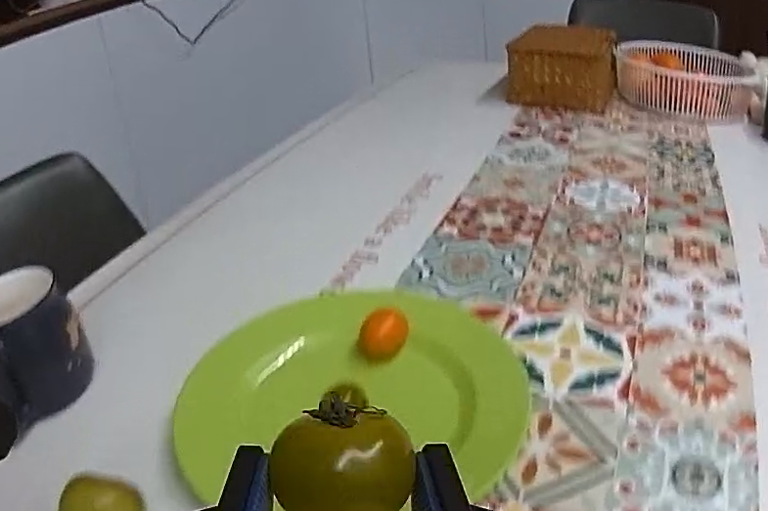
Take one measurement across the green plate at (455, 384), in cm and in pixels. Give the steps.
True size ≈ 22.0 cm
Opposite edges: (178, 398), (529, 394)
Apparent size = sqrt((529 - 178)^2 + (398 - 394)^2) = 351 px
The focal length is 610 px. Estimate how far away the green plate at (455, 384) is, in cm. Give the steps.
Distance = focal length * true size / apparent size = 610 * 22.0 / 351 = 38.2 cm
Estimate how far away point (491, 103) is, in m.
0.896
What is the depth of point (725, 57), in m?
0.852
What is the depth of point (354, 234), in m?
0.581
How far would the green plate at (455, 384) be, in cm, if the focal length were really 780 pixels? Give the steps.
Distance = focal length * true size / apparent size = 780 * 22.0 / 351 = 48.9 cm
